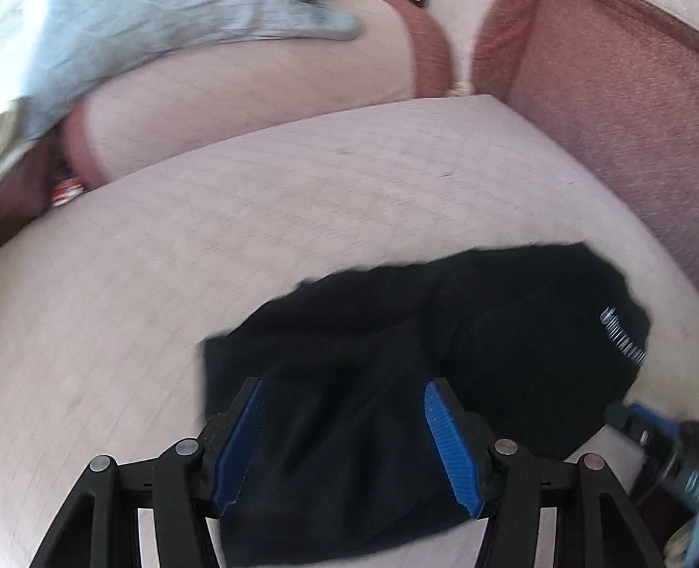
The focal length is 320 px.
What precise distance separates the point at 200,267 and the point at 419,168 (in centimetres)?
27.2

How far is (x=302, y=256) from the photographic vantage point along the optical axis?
0.945ft

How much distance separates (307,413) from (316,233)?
0.184m

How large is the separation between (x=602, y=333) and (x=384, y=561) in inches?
8.80

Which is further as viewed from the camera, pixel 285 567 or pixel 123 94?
pixel 123 94

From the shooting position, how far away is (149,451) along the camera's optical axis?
7.08 inches

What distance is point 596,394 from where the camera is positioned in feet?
0.548

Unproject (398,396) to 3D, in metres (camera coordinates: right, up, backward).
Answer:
(0.027, -0.062, -0.169)

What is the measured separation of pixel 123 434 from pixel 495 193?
44.2cm

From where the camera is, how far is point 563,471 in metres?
0.061

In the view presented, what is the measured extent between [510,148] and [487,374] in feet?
1.218

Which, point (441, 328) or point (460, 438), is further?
point (441, 328)

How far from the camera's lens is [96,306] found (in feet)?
0.871

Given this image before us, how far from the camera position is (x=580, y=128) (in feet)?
1.357

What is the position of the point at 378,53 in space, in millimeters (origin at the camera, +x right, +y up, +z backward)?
(52, 407, -454)

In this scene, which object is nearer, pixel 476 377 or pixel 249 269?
pixel 476 377

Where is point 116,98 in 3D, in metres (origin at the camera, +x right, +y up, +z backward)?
(-0.406, 0.335, -0.376)

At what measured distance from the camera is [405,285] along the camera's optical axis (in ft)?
0.735

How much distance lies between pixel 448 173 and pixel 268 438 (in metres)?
0.339

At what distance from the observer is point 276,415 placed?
0.552ft

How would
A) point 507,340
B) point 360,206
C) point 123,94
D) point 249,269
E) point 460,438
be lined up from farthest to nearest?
point 123,94 → point 360,206 → point 249,269 → point 507,340 → point 460,438

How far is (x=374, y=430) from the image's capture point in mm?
157

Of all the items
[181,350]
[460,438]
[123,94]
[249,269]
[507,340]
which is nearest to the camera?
[460,438]
